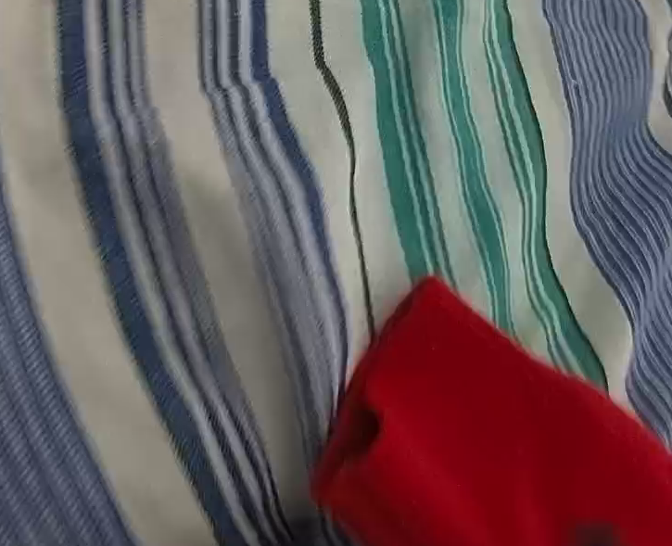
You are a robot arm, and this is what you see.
Q: How far are the spot at pixel (174, 31) and the spot at pixel (472, 146) from each other (centimetres)? Digits only.
A: 8
Q: Give me the range from the camera to the spot at pixel (7, 329). Answer in centimetres. Digits only.
A: 8
Q: Can you measure the spot at pixel (283, 69) to the spot at pixel (107, 451) (centimetres)? Digits only.
A: 8
